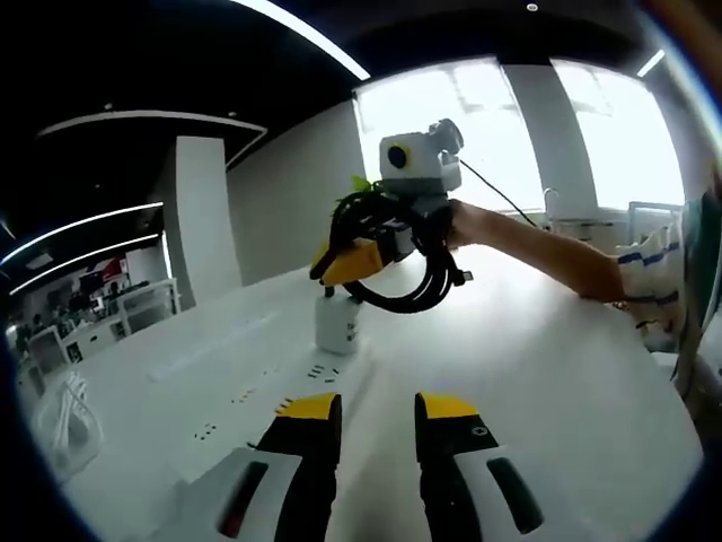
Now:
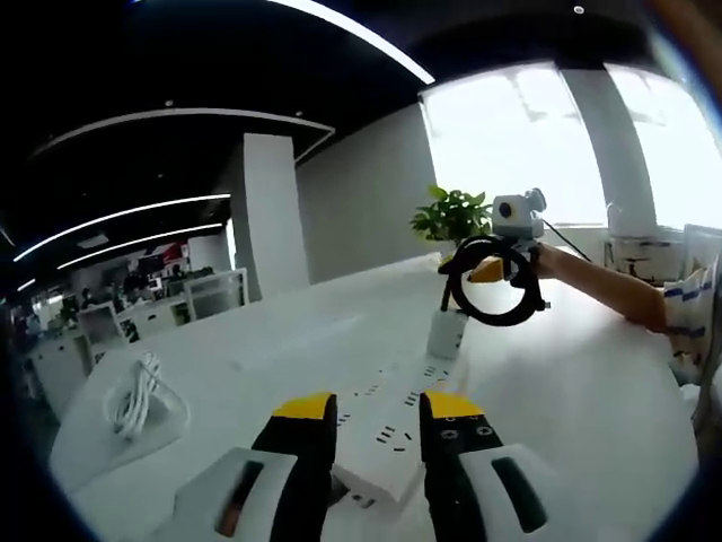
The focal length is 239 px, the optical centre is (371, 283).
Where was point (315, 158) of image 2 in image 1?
[246, 161]
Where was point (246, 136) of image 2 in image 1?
[179, 139]
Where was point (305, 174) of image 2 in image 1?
[236, 178]
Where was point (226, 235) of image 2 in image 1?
[162, 246]
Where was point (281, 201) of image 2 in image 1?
[212, 206]
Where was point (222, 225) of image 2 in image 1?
[158, 236]
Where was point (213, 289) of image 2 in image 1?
[148, 304]
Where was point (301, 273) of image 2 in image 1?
[235, 280]
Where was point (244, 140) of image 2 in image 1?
[177, 144]
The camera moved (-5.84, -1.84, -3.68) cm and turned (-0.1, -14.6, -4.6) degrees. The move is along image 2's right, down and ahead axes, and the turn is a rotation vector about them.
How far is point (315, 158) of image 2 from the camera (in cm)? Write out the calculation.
In image 1: (246, 161)
Lens distortion: too large to triangulate
Depth ≈ 326.2 cm
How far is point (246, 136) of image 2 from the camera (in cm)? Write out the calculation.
In image 1: (179, 139)
Lens distortion: too large to triangulate
Depth ≈ 221.8 cm
